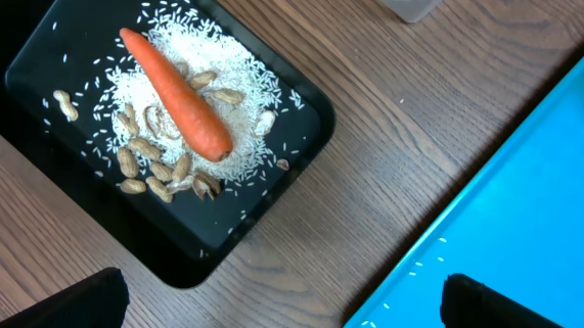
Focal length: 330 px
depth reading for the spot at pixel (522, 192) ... 257 mm.
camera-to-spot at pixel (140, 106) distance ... 273 mm.
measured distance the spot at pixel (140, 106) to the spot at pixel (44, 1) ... 120 mm.
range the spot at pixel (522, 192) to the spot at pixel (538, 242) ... 42 mm.
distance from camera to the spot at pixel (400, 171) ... 267 mm.
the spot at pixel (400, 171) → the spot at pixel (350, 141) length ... 46 mm.
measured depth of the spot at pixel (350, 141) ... 269 mm.
